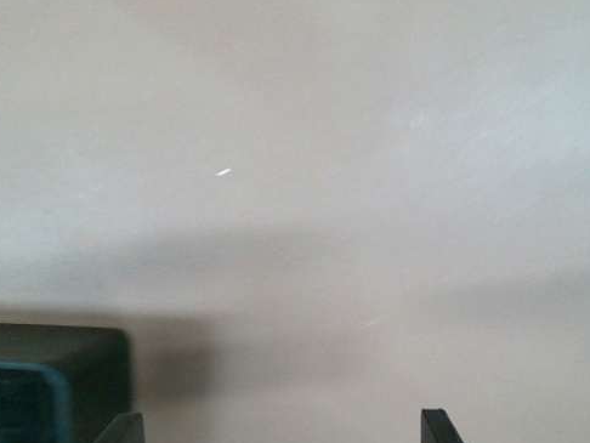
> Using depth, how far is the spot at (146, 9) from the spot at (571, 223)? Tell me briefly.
Somewhere around 31.9 cm.
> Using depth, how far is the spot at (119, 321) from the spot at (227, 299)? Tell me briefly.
Somewhere around 8.1 cm.
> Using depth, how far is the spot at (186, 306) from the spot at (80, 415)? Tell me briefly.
Somewhere around 10.1 cm.
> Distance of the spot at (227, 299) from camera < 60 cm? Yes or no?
yes
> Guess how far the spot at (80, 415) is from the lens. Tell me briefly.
About 25.3 cm.
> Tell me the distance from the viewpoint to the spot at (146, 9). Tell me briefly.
About 32.4 cm from the camera.
